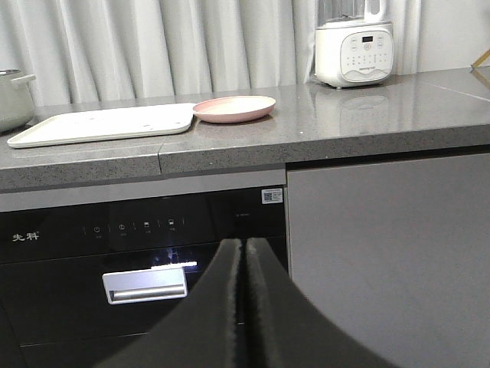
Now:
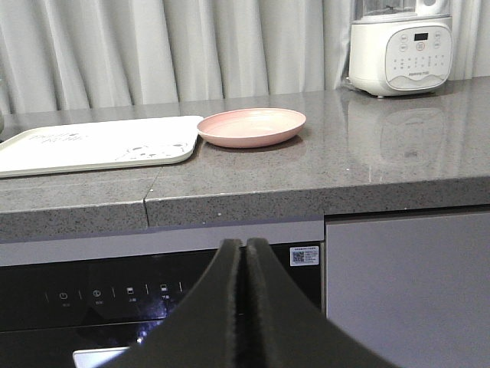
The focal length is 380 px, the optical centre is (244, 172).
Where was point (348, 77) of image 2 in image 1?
[315, 73]
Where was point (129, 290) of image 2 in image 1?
[146, 224]
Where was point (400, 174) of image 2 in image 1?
[336, 134]
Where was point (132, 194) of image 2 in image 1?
[149, 150]
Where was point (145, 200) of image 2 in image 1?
[159, 153]
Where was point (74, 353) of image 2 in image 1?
[103, 275]
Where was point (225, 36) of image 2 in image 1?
[213, 40]
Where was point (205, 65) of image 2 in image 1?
[197, 64]
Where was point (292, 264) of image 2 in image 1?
[263, 202]
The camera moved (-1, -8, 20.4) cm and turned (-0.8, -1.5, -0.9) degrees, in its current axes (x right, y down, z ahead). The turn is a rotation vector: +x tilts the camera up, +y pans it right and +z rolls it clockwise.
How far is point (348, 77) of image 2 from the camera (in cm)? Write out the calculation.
Match in image 1: (315, 73)
Lens distortion: small
Without the rotation = (315, 73) rotated by (0.8, 1.5, 0.9) degrees = (327, 68)
Disparity in x = 327 - 348 = -21 px
Pixels from centre = 327 - 244 = 83 px
Depth = (focal length * move right - pixels from centre * move ahead) / disparity = (380 * (-1) - 83 * 20.4) / (-21) = (-380 - 1693.2) / (-21) = -2073.2 / (-21) = 98.7 cm
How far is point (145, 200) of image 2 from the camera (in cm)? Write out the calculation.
Match in image 1: (159, 153)
Lens distortion: small
Without the rotation = (159, 153) rotated by (0.8, 1.5, 0.9) degrees = (170, 147)
Disparity in y = 147 - 200 = -53 px
Pixels from centre = 147 - 172 = -25 px
Depth = (focal length * move down - pixels from centre * move ahead) / disparity = (380 * (-8) - (-25) * 20.4) / (-53) = (-3040 - (-510)) / (-53) = -2530 / (-53) = 47.7 cm
